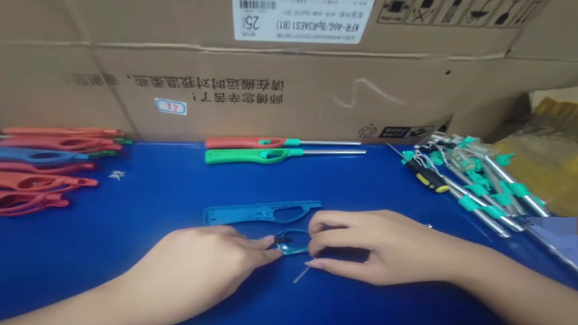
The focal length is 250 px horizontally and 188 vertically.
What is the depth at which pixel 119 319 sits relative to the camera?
131mm

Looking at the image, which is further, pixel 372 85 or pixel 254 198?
pixel 372 85

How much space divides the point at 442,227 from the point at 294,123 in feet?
0.952

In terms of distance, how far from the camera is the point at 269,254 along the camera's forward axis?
220mm

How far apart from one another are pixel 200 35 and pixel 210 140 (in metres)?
0.171

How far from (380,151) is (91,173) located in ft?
1.499

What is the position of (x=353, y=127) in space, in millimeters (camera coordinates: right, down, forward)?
(104, -72, 448)

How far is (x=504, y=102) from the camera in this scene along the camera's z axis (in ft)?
1.503

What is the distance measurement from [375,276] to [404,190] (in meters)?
0.205

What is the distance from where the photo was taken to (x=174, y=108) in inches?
14.98

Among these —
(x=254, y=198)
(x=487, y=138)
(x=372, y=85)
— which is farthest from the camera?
(x=487, y=138)

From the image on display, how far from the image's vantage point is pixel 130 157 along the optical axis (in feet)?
1.246

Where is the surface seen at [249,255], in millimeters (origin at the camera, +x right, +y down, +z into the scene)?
(-30, 95, 176)

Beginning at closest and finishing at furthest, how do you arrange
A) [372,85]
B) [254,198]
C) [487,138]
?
[254,198]
[372,85]
[487,138]

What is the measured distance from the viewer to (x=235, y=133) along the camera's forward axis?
0.423 m

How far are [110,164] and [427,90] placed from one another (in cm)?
48.4

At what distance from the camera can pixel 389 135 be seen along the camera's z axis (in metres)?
0.472

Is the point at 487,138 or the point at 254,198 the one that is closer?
the point at 254,198

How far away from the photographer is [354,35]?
331 mm

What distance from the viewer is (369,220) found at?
0.724ft

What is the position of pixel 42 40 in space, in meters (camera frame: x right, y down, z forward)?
(-0.289, -0.187, 0.307)

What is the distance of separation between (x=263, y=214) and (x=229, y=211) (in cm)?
4.3
